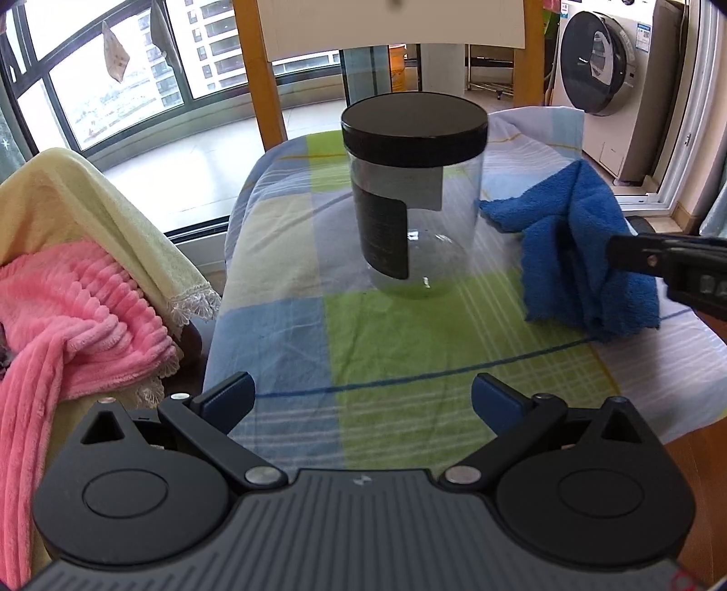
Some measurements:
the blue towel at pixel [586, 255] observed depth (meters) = 0.199
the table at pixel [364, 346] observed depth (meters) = 0.220
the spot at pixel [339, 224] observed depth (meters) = 0.303
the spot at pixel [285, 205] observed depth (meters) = 0.333
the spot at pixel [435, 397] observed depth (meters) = 0.192
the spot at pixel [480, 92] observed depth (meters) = 1.868
